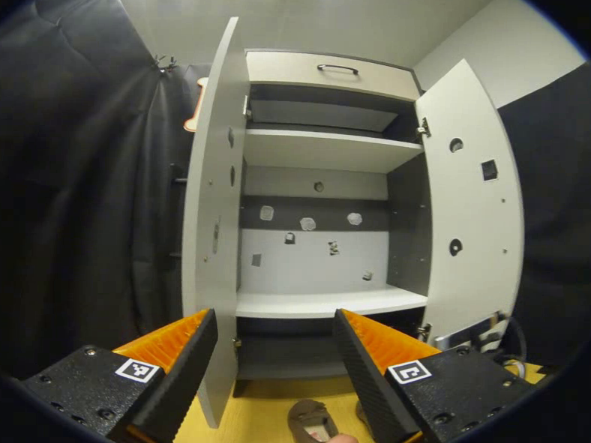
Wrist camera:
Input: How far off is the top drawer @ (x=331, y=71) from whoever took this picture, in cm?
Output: 51.7
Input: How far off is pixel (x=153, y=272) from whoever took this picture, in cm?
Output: 69.9
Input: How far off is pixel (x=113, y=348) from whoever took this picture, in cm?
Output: 48.5
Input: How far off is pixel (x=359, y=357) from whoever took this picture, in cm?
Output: 9.4
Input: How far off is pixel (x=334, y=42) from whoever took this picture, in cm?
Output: 142.3
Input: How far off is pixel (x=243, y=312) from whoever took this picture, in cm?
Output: 44.3
